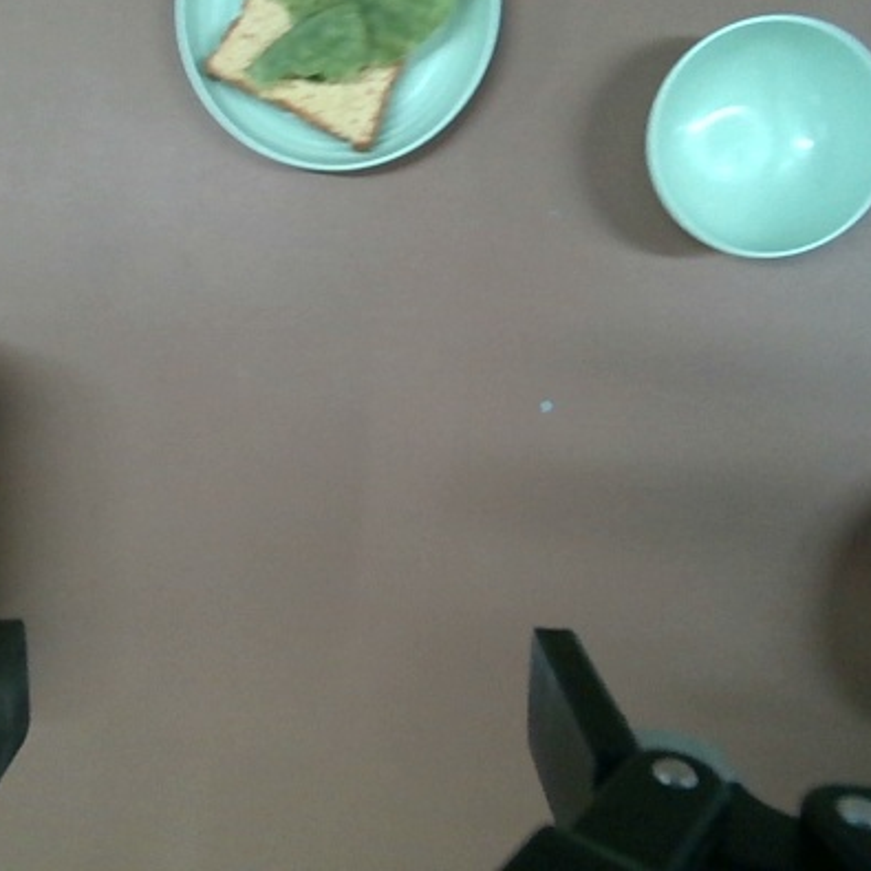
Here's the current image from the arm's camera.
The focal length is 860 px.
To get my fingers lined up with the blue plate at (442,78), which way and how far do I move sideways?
right by 3.1 inches
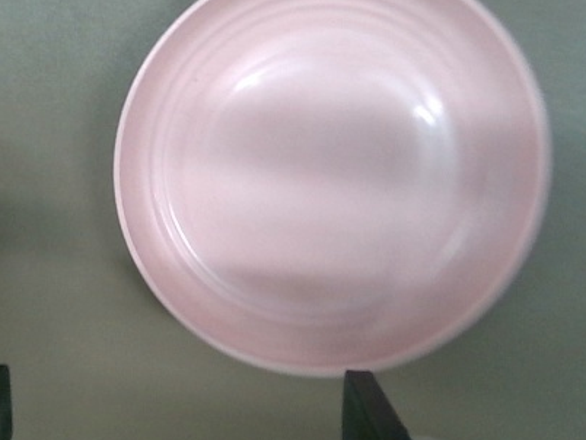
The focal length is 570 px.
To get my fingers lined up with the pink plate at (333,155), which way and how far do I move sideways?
right by 2.8 inches
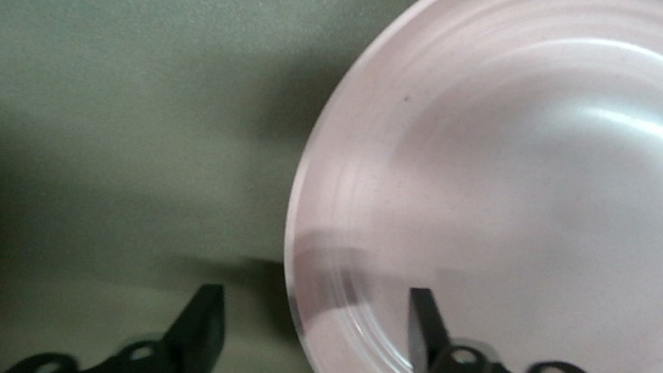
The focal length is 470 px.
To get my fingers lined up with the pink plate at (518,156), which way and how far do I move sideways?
right by 2.8 inches
